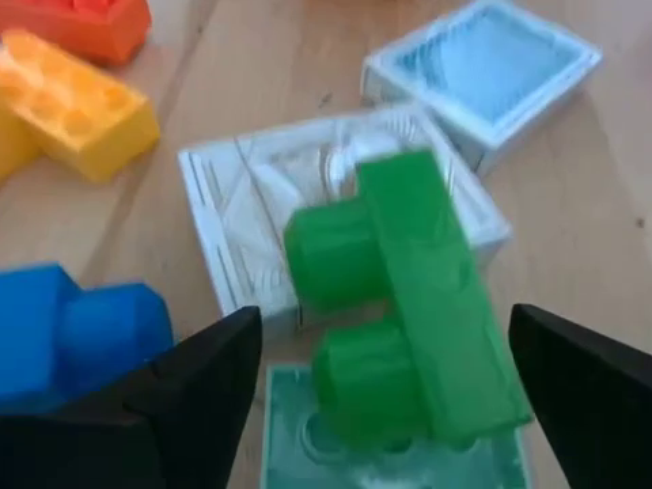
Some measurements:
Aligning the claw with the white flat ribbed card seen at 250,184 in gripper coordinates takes 0.039 meters to the left and 0.026 meters up.
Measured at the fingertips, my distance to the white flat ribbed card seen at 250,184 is 0.061 meters.
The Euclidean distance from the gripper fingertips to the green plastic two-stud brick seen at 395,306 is 0.019 meters.
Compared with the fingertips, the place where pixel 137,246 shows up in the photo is higher.
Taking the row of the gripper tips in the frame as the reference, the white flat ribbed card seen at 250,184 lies above it.
